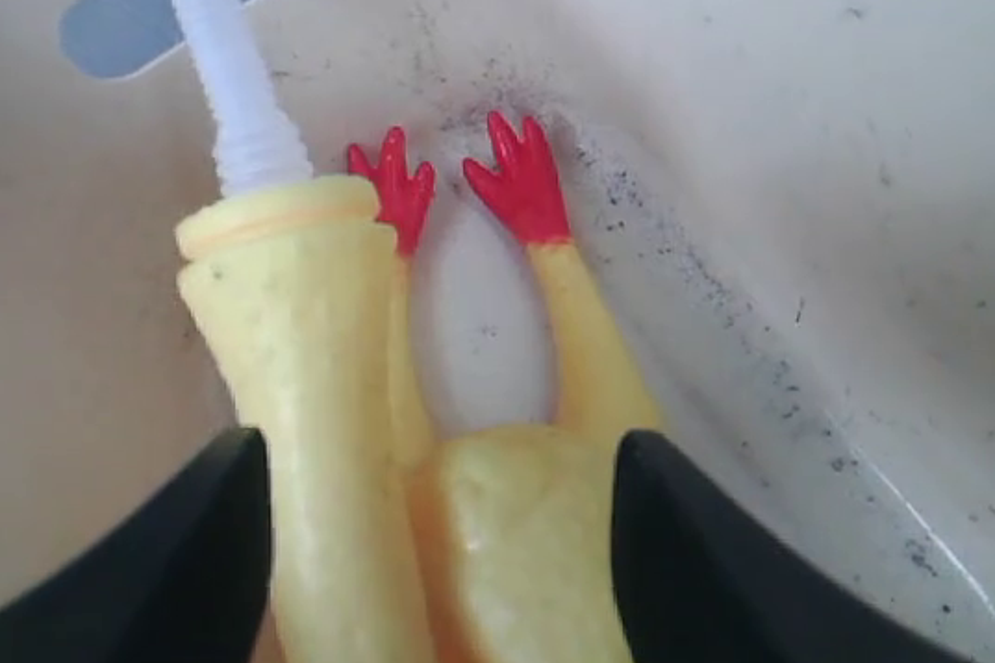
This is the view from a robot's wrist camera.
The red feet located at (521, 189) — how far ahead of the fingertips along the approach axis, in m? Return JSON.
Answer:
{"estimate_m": 0.155}
